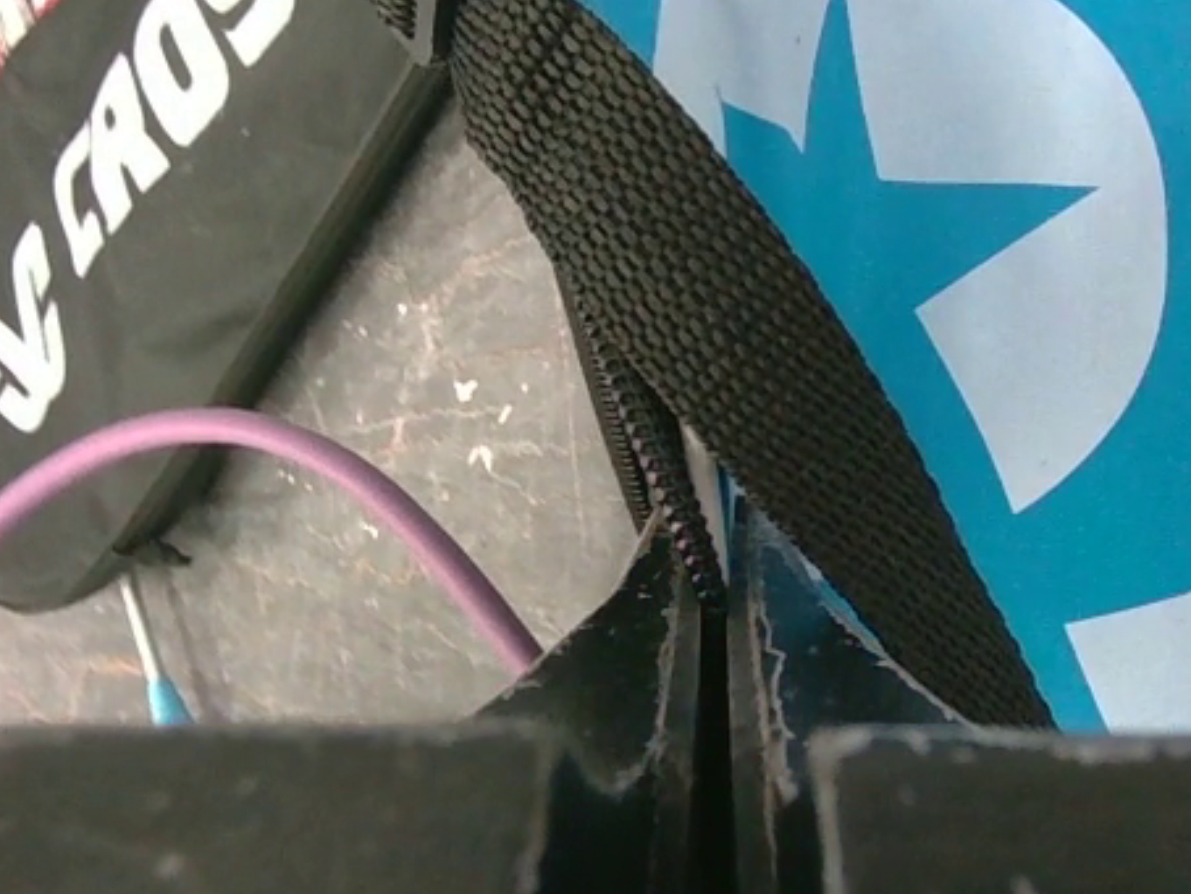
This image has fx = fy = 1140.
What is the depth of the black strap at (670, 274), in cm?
11.6
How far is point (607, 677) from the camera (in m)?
0.086
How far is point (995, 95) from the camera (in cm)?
20.8
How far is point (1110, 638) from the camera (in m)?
0.212
